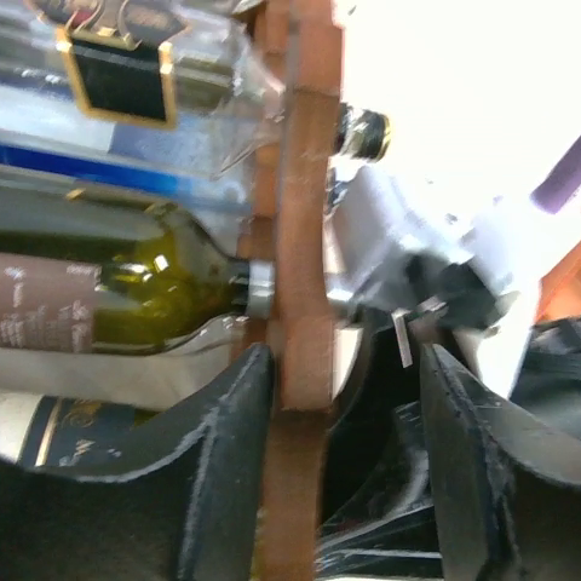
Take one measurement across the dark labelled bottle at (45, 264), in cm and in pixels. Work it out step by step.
True size ≈ 6.0 cm
Endpoints: (39, 348), (51, 195)
Apparent size = √((51 − 39)² + (348 − 195)²) = 153 px
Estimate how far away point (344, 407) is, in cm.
21.4
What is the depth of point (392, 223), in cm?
13.2
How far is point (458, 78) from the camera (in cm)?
49.9
